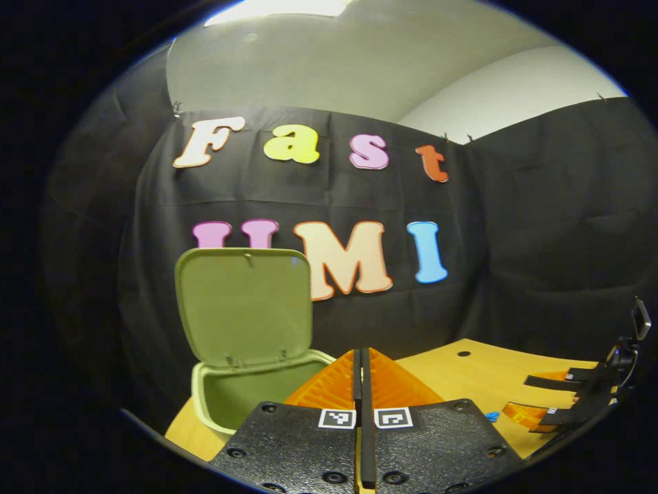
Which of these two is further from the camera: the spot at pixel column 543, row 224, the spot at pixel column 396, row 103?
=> The spot at pixel column 396, row 103 is further away.
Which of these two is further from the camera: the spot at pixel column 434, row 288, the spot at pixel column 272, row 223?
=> The spot at pixel column 434, row 288 is further away.
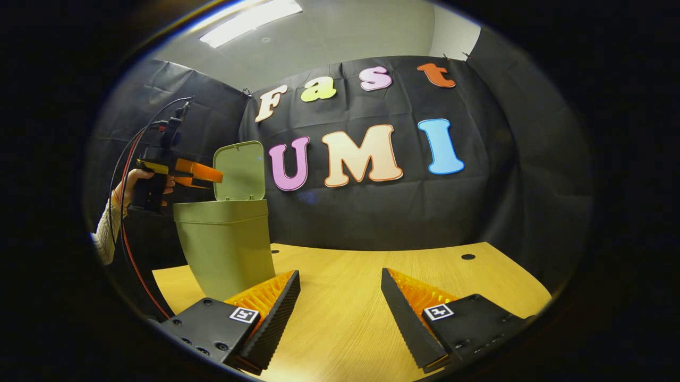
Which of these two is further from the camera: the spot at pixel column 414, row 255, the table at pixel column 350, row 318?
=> The spot at pixel column 414, row 255 is further away.
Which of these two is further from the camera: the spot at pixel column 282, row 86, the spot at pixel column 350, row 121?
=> The spot at pixel column 282, row 86 is further away.
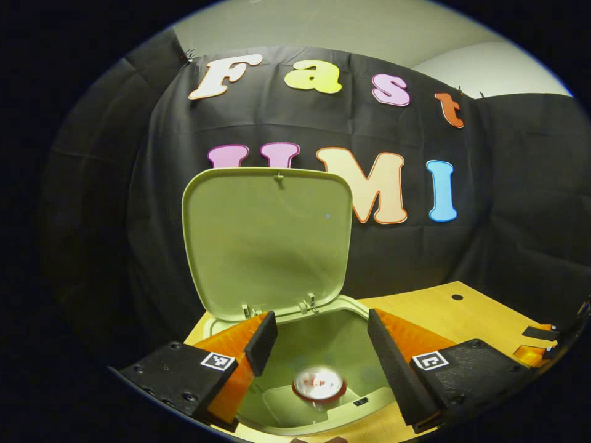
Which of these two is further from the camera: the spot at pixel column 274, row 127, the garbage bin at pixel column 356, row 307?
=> The spot at pixel column 274, row 127 is further away.
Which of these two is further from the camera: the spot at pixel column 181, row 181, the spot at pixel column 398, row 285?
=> The spot at pixel column 398, row 285 is further away.
